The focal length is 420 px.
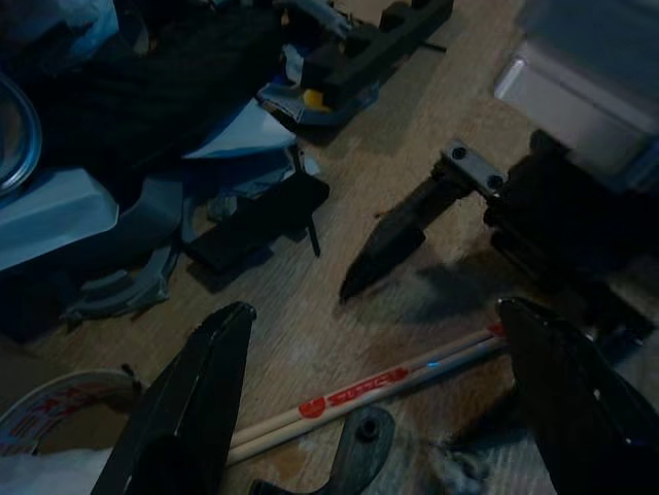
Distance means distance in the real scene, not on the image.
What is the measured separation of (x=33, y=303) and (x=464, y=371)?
227mm

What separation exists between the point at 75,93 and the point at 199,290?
0.422 ft

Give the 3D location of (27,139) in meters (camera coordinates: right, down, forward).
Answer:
(-0.136, -0.047, 0.180)

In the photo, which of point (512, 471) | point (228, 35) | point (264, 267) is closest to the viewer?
point (512, 471)

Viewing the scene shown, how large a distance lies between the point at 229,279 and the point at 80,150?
0.096 meters

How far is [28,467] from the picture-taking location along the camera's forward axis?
0.463 ft

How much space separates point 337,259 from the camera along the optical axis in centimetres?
23.2

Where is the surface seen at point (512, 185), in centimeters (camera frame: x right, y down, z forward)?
(7.2, -2.5, 17.1)

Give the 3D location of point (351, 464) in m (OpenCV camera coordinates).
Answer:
(0.006, 0.089, 0.170)

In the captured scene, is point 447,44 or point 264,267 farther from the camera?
point 447,44

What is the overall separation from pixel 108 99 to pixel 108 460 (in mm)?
216

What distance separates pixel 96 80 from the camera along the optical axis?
240 mm

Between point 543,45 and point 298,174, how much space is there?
7.03 inches

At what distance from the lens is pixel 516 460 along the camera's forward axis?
0.169 meters

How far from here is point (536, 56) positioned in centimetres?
10.3

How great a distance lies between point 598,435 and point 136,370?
0.193 metres

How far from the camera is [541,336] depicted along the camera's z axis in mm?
88

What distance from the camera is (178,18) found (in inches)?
13.50

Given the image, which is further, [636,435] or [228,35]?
[228,35]

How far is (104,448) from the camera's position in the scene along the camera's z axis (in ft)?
0.568

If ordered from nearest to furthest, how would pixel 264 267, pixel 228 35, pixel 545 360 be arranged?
1. pixel 545 360
2. pixel 264 267
3. pixel 228 35

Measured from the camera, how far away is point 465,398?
185 mm
